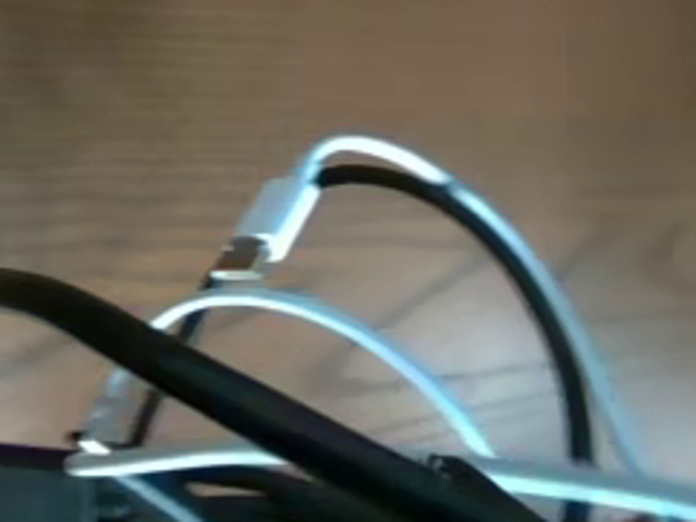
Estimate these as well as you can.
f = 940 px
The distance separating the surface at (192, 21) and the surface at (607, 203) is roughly 27.4 cm.
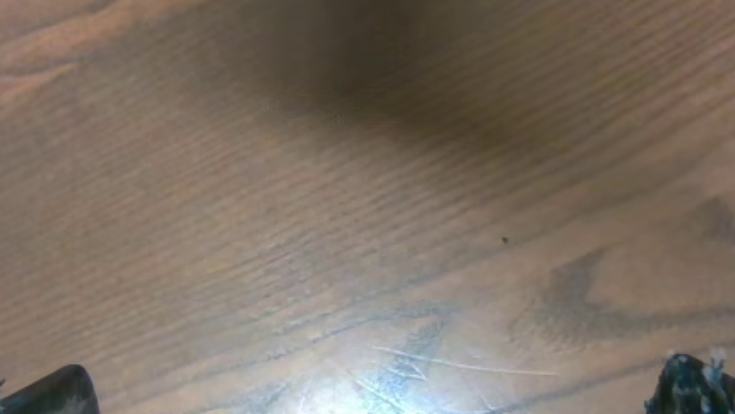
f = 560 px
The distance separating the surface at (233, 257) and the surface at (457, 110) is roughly 12.4 cm.
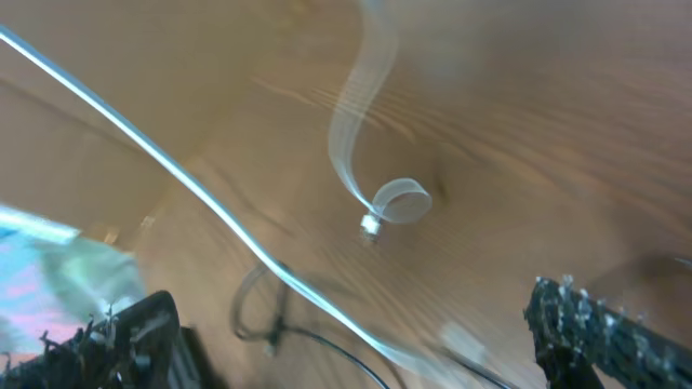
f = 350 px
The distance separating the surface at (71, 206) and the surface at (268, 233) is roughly 46.7 cm.
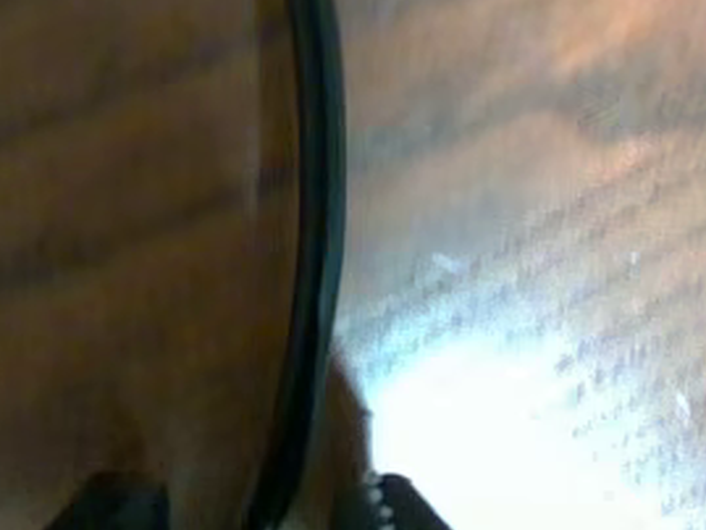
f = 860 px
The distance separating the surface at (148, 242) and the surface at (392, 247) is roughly 2.7 cm.
